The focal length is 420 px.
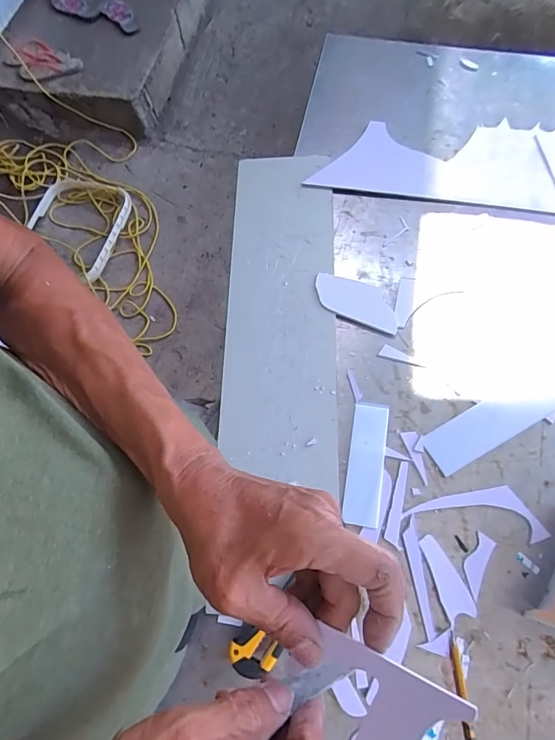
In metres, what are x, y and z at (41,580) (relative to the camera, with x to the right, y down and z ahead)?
(-0.122, 0.109, 0.217)

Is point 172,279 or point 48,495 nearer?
point 48,495

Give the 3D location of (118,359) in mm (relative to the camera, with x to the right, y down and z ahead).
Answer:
(-107, -7, 286)

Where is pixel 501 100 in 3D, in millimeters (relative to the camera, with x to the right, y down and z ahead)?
(355, -427, 678)

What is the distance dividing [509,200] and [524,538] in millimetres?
442

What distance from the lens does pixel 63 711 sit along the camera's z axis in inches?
8.76

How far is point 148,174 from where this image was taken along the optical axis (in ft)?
5.282

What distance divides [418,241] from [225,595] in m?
0.517

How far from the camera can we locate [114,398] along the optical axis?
26.9cm

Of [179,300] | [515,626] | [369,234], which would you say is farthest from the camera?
[179,300]

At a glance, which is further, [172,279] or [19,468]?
[172,279]

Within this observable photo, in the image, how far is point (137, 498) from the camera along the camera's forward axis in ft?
0.893

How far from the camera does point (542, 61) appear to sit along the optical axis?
27.28 inches

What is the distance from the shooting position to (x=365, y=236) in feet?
1.915

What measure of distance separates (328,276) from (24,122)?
170.4 centimetres

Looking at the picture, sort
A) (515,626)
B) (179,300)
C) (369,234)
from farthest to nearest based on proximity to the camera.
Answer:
(179,300), (369,234), (515,626)

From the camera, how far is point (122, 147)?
1653mm

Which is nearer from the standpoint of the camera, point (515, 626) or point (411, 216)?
point (515, 626)

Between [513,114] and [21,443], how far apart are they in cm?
79.1

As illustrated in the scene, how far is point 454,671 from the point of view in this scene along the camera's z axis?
402mm

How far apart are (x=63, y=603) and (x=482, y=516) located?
1.322 ft

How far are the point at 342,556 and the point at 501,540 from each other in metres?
0.318

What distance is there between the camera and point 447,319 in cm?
54.0
